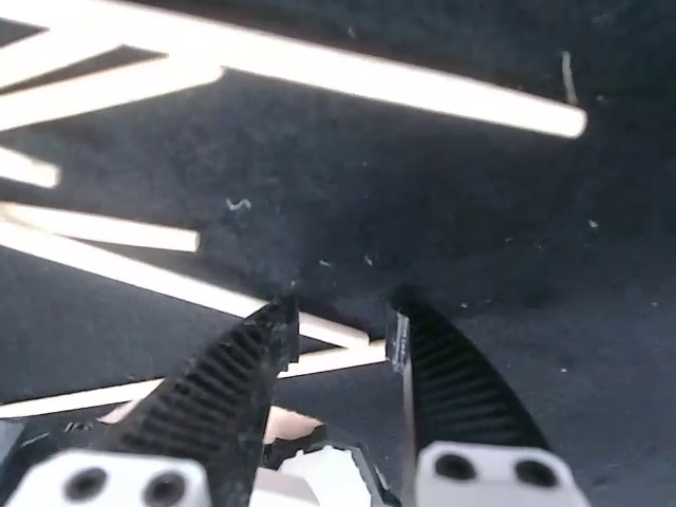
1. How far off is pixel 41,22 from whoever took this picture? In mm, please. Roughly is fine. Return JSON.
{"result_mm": 81}
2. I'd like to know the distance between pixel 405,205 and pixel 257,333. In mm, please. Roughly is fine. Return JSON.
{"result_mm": 45}
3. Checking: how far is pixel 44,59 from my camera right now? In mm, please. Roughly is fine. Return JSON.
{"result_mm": 86}
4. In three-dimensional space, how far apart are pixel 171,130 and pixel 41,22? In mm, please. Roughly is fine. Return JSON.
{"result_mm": 27}
